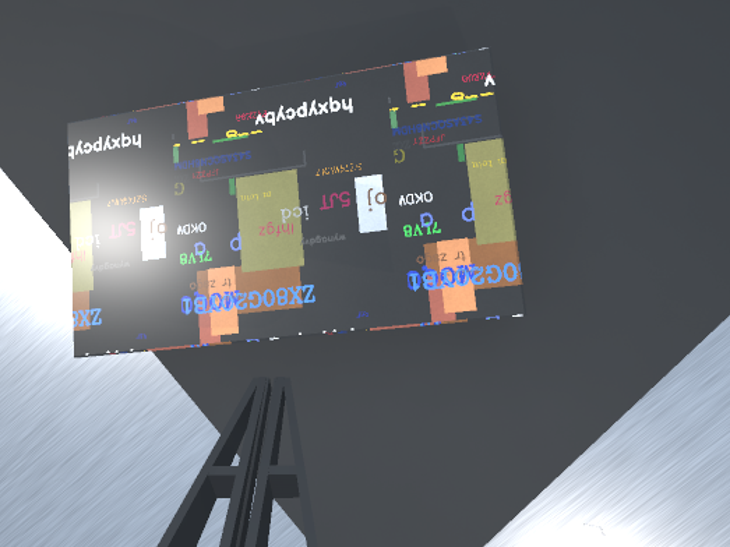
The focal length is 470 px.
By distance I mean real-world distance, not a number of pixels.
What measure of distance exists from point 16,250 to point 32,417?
7.6 cm

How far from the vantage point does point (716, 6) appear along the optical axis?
6.89 inches

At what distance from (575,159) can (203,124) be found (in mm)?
141

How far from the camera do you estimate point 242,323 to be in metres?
0.17

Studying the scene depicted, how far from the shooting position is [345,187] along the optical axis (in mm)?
162

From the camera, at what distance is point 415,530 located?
0.18 meters

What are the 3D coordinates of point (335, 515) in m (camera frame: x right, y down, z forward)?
(-0.011, 0.094, 0.184)

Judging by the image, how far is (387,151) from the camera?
0.16m

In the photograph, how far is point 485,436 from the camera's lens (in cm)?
17.7

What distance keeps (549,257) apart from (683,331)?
5.2cm

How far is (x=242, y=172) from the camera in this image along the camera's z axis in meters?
0.17

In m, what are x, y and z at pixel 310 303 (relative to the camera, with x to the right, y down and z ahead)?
(-0.019, 0.010, 0.161)

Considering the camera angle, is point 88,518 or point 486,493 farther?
point 88,518

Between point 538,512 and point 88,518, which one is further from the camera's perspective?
point 88,518

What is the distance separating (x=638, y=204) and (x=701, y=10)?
0.08 metres

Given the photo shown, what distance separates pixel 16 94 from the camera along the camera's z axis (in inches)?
8.81
